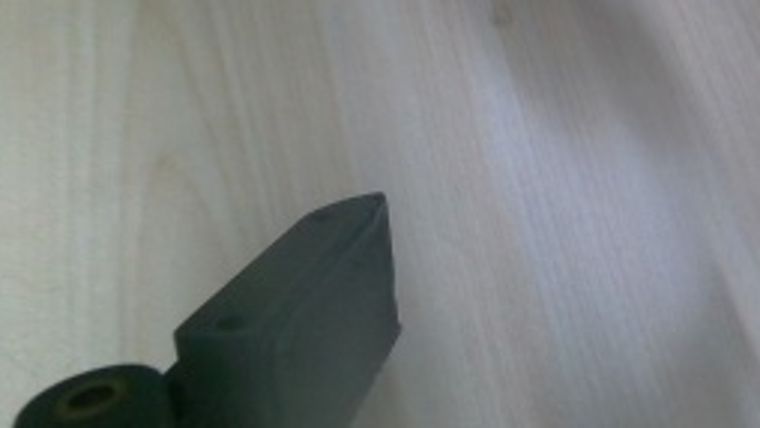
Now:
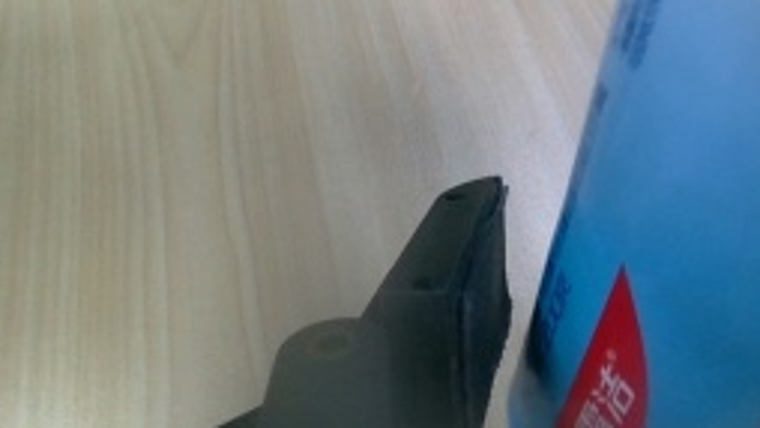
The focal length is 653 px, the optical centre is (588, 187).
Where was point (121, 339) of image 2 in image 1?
out of view
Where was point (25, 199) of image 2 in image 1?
out of view
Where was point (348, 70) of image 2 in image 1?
out of view
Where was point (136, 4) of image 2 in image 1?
out of view
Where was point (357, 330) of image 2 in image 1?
on the gripper
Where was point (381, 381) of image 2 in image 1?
on the gripper
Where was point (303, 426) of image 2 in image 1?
on the gripper
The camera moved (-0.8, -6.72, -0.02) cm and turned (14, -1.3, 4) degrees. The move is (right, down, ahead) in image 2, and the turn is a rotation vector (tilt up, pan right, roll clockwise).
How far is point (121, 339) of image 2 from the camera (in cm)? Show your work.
Match in image 1: out of view, so can't triangulate
Depth by eye ≈ 17.5 cm
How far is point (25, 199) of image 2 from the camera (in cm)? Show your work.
Match in image 1: out of view, so can't triangulate
Depth by eye ≈ 19.6 cm
